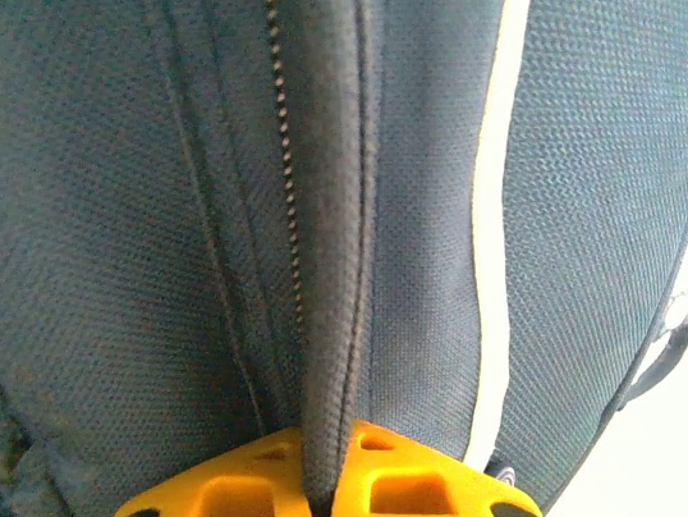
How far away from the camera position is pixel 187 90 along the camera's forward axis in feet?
0.209

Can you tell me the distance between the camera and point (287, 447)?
8.0cm

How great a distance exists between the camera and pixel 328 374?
6.4 cm

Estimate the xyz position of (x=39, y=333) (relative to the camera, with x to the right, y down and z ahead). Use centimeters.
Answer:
(-4.3, 1.0, 6.7)

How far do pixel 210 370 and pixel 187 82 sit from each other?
1.83 inches

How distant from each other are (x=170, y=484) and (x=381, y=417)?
44 millimetres

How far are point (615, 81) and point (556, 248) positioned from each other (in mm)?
33

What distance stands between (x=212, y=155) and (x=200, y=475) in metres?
0.046

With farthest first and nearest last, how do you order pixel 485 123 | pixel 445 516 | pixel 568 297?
1. pixel 568 297
2. pixel 485 123
3. pixel 445 516

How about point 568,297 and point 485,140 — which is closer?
point 485,140

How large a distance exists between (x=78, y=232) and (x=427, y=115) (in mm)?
53

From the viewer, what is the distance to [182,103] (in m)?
0.064

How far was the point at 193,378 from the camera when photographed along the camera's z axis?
0.082 meters

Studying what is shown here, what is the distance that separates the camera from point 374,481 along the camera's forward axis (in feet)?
0.233

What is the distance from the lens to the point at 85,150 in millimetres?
64

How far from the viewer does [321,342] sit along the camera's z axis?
6.3cm

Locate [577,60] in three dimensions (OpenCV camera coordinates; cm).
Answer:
(4.0, -3.4, 8.7)

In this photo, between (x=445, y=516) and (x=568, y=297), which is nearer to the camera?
(x=445, y=516)

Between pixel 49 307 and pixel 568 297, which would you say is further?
pixel 568 297

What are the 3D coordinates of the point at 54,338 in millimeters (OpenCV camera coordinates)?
(-41, 11, 68)

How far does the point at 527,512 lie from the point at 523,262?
0.167 feet

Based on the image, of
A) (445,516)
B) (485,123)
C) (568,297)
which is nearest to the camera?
(445,516)

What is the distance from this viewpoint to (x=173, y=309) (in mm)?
76
